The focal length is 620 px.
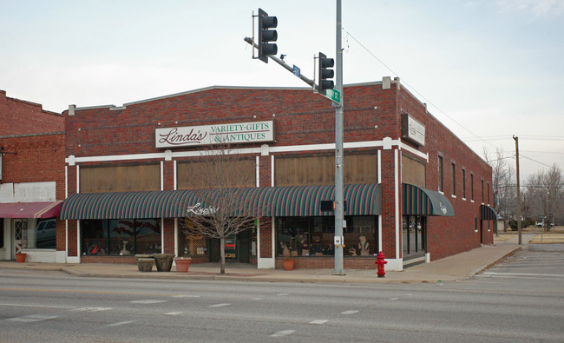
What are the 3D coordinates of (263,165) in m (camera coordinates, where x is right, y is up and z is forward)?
(-0.81, 0.26, 26.83)

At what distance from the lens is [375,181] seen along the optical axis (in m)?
25.2

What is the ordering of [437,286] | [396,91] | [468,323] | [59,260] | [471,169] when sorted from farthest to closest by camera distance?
[471,169] → [59,260] → [396,91] → [437,286] → [468,323]

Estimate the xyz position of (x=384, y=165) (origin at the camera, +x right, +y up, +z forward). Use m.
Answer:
(4.15, 0.25, 24.94)

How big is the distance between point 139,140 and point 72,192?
445 centimetres

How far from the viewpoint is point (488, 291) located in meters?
16.7

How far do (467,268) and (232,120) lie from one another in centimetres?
1196

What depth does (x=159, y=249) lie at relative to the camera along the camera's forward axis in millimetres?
28719

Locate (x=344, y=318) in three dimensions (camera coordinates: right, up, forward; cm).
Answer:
(117, -274, 1152)

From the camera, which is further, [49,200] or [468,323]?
[49,200]

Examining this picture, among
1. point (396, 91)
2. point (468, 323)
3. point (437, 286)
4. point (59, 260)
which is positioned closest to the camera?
point (468, 323)

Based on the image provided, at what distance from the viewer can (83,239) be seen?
30.1m

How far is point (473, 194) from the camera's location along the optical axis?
45.9 meters

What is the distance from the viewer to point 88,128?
2997 cm

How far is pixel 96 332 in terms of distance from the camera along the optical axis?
10.4m

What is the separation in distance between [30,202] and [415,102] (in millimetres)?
19502

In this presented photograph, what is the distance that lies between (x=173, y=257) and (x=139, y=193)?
4755mm

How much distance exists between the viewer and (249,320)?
11.3 metres

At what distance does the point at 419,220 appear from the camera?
97.5ft

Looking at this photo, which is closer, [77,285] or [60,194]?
[77,285]

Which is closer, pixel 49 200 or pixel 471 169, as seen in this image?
pixel 49 200

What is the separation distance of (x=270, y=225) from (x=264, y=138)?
3.74m

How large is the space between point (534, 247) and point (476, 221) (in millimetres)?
5017
